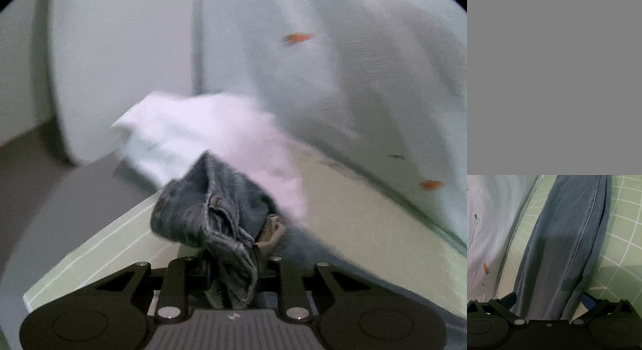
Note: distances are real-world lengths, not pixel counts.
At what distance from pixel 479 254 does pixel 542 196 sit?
16.46 inches

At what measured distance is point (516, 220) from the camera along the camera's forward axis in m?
0.47

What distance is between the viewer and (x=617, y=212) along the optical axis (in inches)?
5.16

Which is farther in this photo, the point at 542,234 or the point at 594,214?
the point at 542,234

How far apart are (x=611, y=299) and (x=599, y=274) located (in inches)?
1.67

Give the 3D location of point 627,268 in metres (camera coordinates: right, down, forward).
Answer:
(0.101, 0.007, 0.112)

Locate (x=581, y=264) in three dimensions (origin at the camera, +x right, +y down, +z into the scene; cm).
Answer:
(3.9, 0.3, 14.1)

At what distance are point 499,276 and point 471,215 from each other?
405 mm

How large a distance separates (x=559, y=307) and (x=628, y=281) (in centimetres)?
11.7

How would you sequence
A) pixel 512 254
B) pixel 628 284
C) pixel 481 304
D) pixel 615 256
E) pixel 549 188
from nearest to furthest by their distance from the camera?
pixel 481 304, pixel 628 284, pixel 615 256, pixel 549 188, pixel 512 254

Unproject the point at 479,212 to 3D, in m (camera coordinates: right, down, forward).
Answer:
(-0.347, -0.247, 0.330)

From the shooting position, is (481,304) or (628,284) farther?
(628,284)

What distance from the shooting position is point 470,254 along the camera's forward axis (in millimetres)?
388

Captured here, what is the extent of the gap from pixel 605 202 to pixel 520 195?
17.90 inches

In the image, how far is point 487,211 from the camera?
1.165 feet

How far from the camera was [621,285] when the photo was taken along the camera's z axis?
0.11m

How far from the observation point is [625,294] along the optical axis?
10.6 cm

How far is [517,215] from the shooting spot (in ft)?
1.49

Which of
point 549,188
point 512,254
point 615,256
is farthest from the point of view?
point 512,254

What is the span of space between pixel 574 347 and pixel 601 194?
7.59 inches

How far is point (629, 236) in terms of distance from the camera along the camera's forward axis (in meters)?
0.11

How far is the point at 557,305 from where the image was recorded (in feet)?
0.52

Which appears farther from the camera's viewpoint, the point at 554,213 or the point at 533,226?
the point at 533,226
